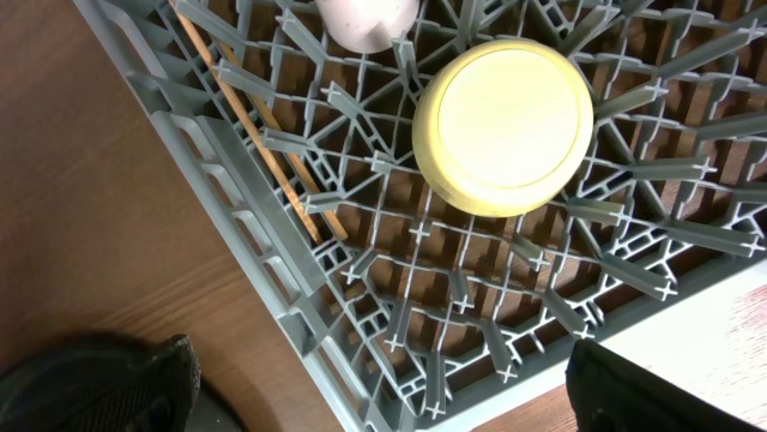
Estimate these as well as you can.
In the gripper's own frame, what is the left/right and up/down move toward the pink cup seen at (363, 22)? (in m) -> 0.013 meters left / 0.081 meters up
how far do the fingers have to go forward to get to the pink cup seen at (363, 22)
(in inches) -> approx. 8.7 inches
